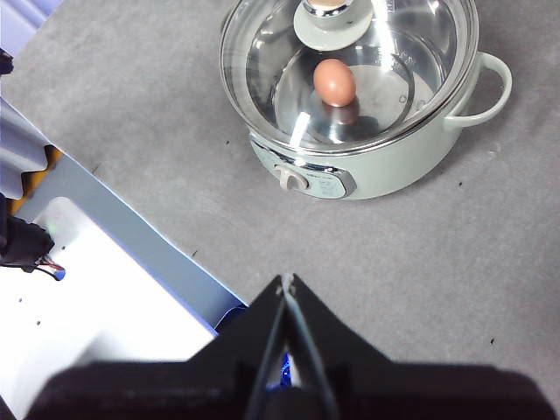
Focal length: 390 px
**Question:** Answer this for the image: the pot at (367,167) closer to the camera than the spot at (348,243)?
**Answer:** Yes

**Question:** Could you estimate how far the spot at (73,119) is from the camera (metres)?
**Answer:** 0.631 m

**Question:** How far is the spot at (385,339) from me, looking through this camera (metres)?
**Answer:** 0.416 m

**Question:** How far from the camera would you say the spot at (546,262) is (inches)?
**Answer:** 15.6 in

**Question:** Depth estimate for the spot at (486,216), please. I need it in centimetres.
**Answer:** 42.6 cm

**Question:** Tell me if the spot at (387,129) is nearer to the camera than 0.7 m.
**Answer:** Yes

